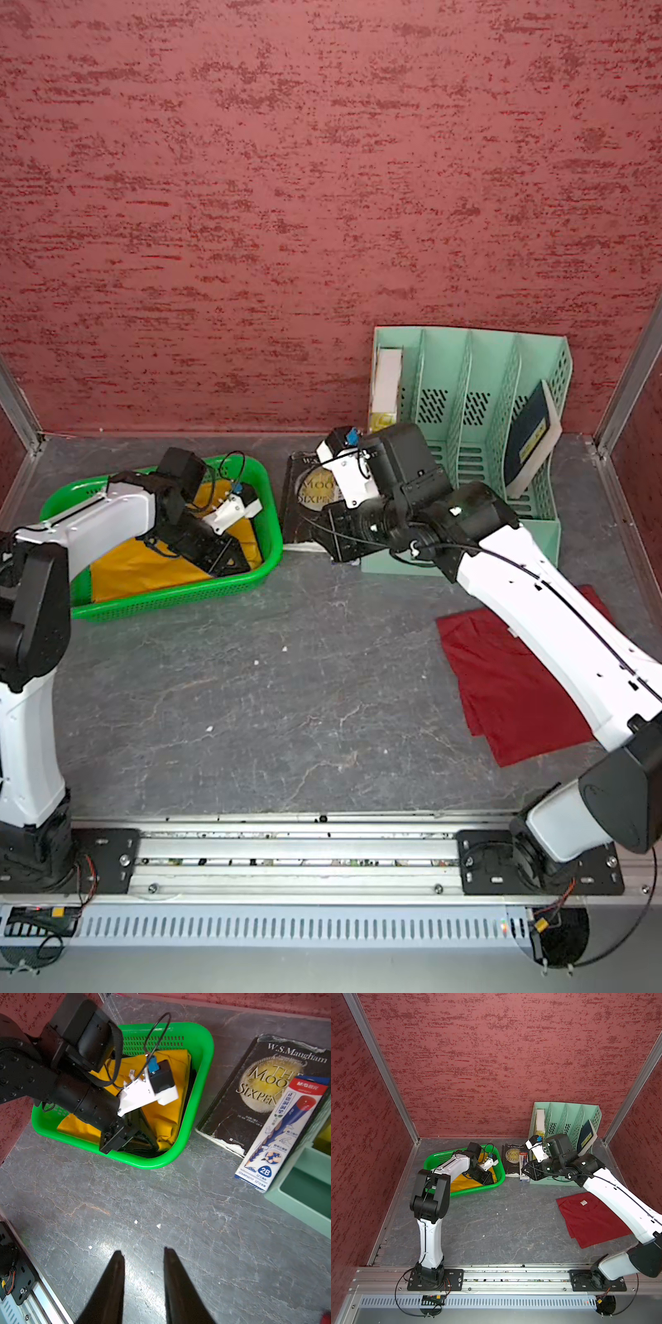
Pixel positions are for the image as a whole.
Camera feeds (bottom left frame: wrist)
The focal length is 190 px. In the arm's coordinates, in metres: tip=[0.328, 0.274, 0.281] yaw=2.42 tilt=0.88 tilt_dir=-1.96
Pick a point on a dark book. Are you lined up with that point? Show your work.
Dark book: at (260, 1087)
Going straight down, the gripper lands at: (198, 1239)
Offset right in the picture ≈ 0.138 m
Offset up in the picture ≈ 0.246 m
Picture right, in the arm's axes = (cos(yaw), sin(yaw)) = (cos(2.42), sin(2.42)) = (-0.751, 0.661)
Picture up, in the arm's axes = (-sin(yaw), cos(yaw)) = (-0.661, -0.751)
Move = offset right × picture right + offset up × picture up = 0.138 × (-0.751, 0.661) + 0.246 × (-0.661, -0.751) = (-0.266, -0.094) m
Goal = tip + move = (0.328, 0.274) + (-0.266, -0.094) = (0.062, 0.180) m
Distance to move = √((-0.266)² + (-0.094)²) = 0.282 m
Lined up (within 0.02 m)? 0.282 ≥ 0.02, so no
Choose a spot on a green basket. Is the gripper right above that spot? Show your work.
Green basket: at (203, 1078)
Going straight down, the gripper lands at: (198, 1239)
Offset right in the picture ≈ 0.040 m
Offset up in the picture ≈ 0.243 m
Picture right, in the arm's axes = (cos(yaw), sin(yaw)) = (cos(2.42), sin(2.42)) = (-0.751, 0.661)
Picture up, in the arm's axes = (-sin(yaw), cos(yaw)) = (-0.661, -0.751)
Move = offset right × picture right + offset up × picture up = 0.040 × (-0.751, 0.661) + 0.243 × (-0.661, -0.751) = (-0.191, -0.156) m
Goal = tip + move = (0.328, 0.274) + (-0.191, -0.156) = (0.137, 0.118) m
Distance to move = √((-0.191)² + (-0.156)²) = 0.247 m
Lined up (within 0.02 m)? 0.247 ≥ 0.02, so no
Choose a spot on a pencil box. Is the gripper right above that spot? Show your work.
Pencil box: at (281, 1130)
Going straight down, the gripper lands at: (198, 1239)
Offset right in the picture ≈ 0.147 m
Offset up in the picture ≈ 0.153 m
Picture right, in the arm's axes = (cos(yaw), sin(yaw)) = (cos(2.42), sin(2.42)) = (-0.751, 0.661)
Picture up, in the arm's axes = (-sin(yaw), cos(yaw)) = (-0.661, -0.751)
Move = offset right × picture right + offset up × picture up = 0.147 × (-0.751, 0.661) + 0.153 × (-0.661, -0.751) = (-0.212, -0.018) m
Goal = tip + move = (0.328, 0.274) + (-0.212, -0.018) = (0.116, 0.256) m
Distance to move = √((-0.212)² + (-0.018)²) = 0.213 m
Lined up (within 0.02 m)? 0.213 ≥ 0.02, so no
